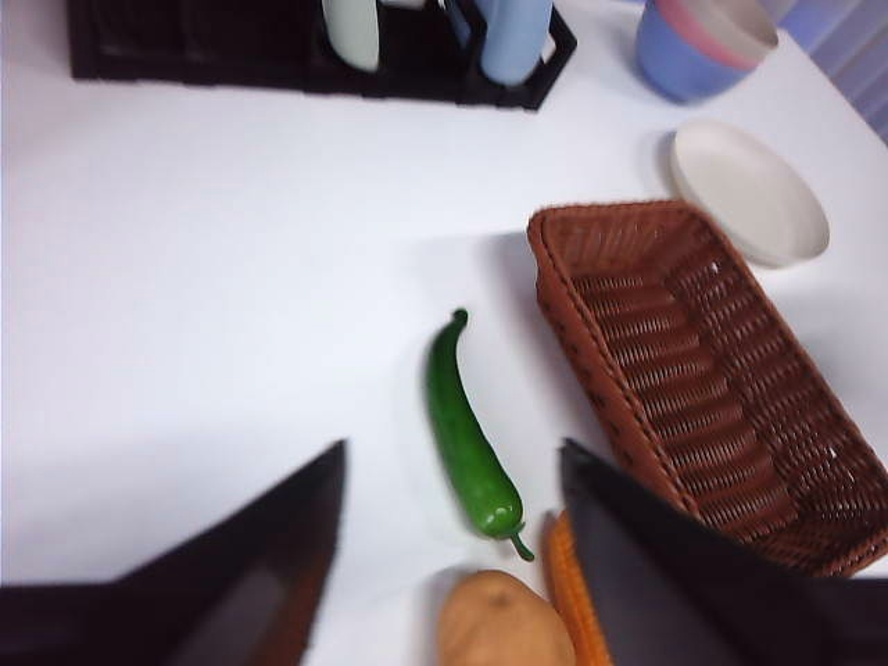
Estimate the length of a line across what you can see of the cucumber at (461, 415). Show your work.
True size ≈ 13.8 cm
Opposite edges: (438, 333), (497, 539)
Size in pixels = √((497 - 438)² + (539 - 333)²) = 214 px
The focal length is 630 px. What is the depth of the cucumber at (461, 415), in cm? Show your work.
Distance from the camera = focal length × true size / size in pixels = 630 × 13.8 / 214 = 40.6 cm
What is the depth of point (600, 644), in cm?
32.5
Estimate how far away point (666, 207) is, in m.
0.483
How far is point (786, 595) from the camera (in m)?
0.060
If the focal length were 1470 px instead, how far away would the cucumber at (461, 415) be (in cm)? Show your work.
Distance from the camera = focal length × true size / size in pixels = 1470 × 13.8 / 214 = 94.8 cm
